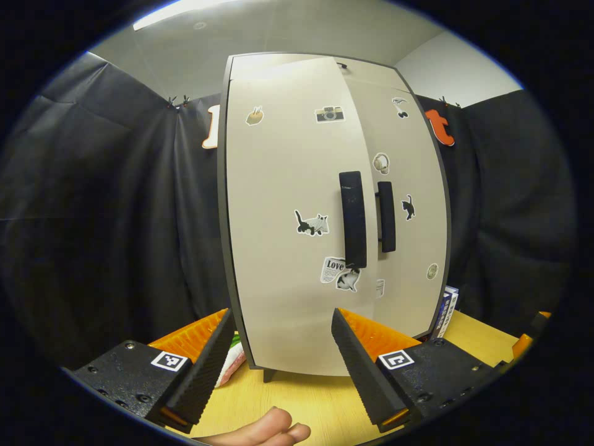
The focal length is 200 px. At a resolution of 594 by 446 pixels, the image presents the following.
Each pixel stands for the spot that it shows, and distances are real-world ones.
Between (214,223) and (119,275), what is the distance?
0.46 metres

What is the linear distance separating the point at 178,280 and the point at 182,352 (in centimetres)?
78.6

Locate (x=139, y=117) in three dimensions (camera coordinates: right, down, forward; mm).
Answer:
(-549, -438, 433)

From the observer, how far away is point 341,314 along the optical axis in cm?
13.1

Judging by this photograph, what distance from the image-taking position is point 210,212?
75.9 centimetres

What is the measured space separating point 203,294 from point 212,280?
0.10 meters

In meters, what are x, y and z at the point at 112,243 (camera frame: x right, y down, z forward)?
(-0.508, 0.061, 0.364)

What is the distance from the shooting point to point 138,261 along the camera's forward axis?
18.71 inches

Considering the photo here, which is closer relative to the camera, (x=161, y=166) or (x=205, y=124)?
(x=161, y=166)

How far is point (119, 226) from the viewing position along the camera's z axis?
1.311ft

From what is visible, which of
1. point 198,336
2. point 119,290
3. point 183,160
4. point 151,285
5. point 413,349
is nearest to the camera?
point 413,349

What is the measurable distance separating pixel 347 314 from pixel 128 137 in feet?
2.47

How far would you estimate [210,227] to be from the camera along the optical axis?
75.7 cm

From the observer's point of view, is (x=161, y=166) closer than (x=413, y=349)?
No

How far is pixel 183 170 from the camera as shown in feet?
2.41

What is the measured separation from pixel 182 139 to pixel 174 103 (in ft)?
0.81

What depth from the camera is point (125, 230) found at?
430 mm

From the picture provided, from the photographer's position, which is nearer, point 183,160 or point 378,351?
point 378,351

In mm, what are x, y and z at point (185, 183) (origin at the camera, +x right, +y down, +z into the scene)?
(-472, -195, 735)

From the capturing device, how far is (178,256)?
0.73m

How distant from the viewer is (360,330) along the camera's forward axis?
107 millimetres

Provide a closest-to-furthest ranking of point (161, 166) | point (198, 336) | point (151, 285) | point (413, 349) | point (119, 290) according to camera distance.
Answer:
point (413, 349) → point (198, 336) → point (119, 290) → point (151, 285) → point (161, 166)

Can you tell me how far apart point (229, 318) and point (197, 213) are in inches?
28.66
